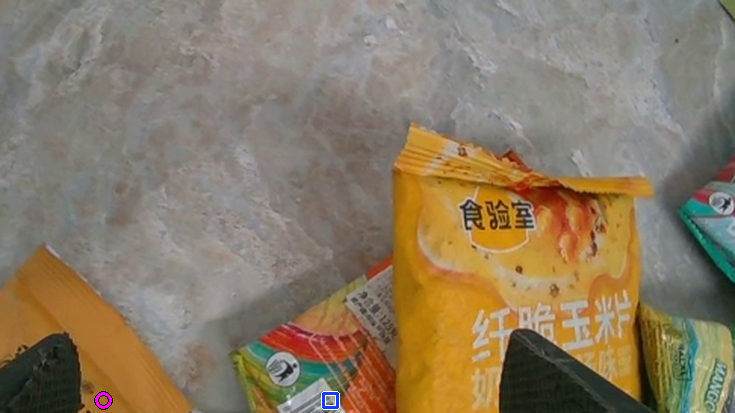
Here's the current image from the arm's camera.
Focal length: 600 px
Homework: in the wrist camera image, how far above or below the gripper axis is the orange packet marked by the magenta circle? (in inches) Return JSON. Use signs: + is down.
{"down_in": 2.8}

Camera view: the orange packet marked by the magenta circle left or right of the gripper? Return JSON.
{"estimate": "left"}

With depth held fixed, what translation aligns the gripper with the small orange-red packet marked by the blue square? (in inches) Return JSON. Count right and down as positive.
{"right_in": 0.6, "down_in": 3.4}

